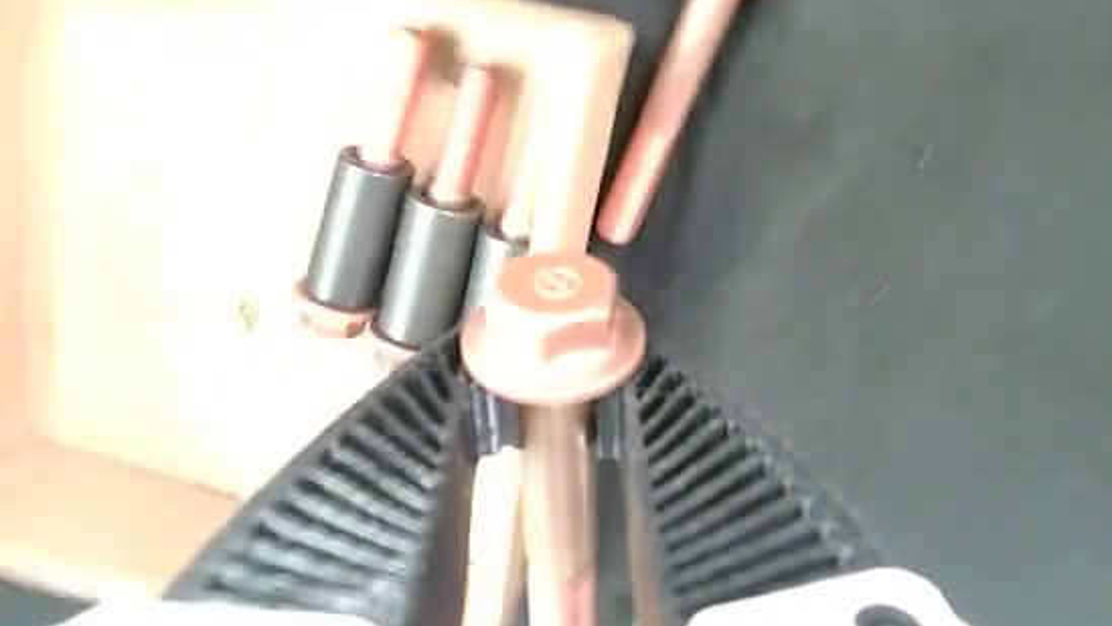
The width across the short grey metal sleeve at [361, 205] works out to 1.6 centimeters.
